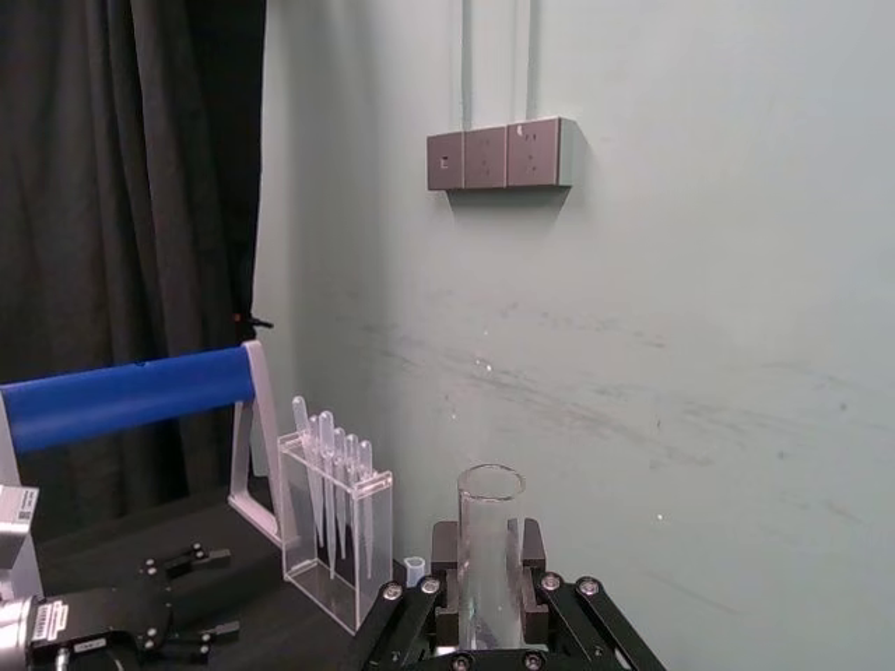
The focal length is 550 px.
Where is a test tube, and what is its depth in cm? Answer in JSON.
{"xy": [483, 587], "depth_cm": 14.4}
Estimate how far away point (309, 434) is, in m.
0.648
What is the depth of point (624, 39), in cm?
68.7
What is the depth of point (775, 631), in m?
0.650
